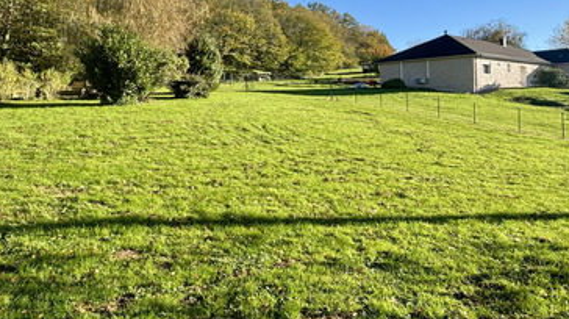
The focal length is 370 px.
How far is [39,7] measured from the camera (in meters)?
22.2

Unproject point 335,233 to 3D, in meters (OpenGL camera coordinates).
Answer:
(0.59, -0.95, -5.71)

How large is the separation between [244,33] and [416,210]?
142 ft

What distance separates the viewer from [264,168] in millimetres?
8736

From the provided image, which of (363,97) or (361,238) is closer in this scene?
(361,238)

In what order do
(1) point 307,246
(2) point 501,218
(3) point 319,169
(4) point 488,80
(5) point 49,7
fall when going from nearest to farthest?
1. (1) point 307,246
2. (2) point 501,218
3. (3) point 319,169
4. (5) point 49,7
5. (4) point 488,80

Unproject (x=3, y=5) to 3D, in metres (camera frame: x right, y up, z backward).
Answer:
(-20.15, 10.96, -21.98)

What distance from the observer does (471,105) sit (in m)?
26.9

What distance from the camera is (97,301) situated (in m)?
3.43

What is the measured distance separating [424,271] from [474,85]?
32.9m

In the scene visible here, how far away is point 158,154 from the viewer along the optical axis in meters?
8.91

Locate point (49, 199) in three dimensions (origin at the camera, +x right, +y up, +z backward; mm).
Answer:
(-3854, -640, -5589)

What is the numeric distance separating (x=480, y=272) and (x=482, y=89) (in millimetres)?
33585

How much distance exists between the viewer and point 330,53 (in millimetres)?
56080

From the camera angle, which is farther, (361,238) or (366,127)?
(366,127)

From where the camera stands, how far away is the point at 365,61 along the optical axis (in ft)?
234

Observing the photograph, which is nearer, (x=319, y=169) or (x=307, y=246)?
(x=307, y=246)

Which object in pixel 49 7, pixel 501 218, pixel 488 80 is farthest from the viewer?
pixel 488 80

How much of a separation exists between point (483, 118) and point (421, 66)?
1514cm

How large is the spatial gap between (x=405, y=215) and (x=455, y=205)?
1266mm

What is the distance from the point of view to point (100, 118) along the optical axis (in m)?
12.5

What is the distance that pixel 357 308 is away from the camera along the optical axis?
3.96m

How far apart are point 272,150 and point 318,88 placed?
26192 millimetres
